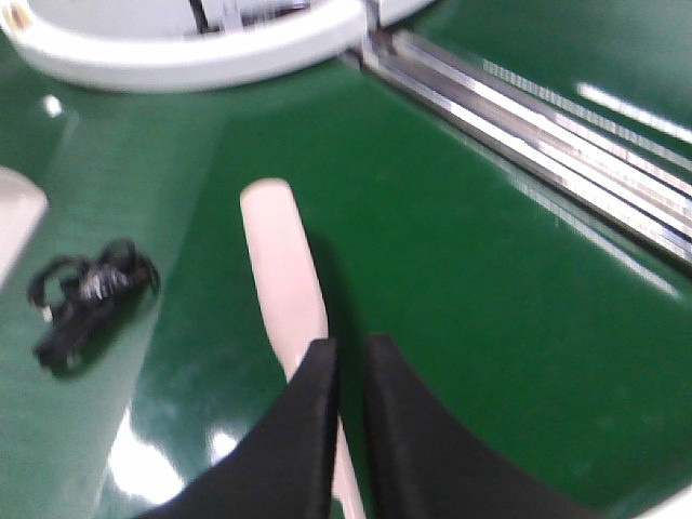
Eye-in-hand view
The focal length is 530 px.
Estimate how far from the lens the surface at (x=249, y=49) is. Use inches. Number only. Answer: 21.3
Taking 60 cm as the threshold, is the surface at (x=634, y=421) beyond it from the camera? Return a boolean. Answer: false
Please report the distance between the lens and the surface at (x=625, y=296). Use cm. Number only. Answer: 36.4
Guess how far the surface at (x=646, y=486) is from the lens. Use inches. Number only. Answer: 11.4
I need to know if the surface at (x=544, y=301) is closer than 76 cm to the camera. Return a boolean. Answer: true
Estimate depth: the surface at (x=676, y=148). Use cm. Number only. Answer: 45.0
